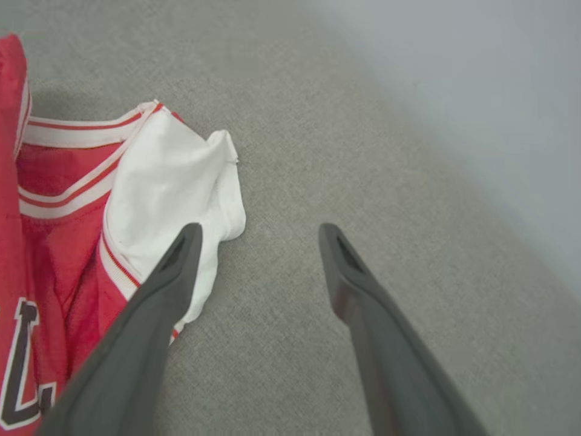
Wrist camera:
Is pixel x=140, y=340 at a shallower depth than pixel x=396, y=120? Return a boolean.
Answer: true
I want to know how far pixel x=195, y=75 is from the camera. Tell me briefly.
Answer: The photo places pixel x=195, y=75 at a depth of 24.2 cm.
How far is pixel x=545, y=191 from where the picture was taken? Tell me briefly.
Answer: The range from the camera to pixel x=545, y=191 is 41.1 cm.
Let me know the depth of pixel x=304, y=106. Tell me briefly.
Answer: The range from the camera to pixel x=304, y=106 is 27.2 cm.
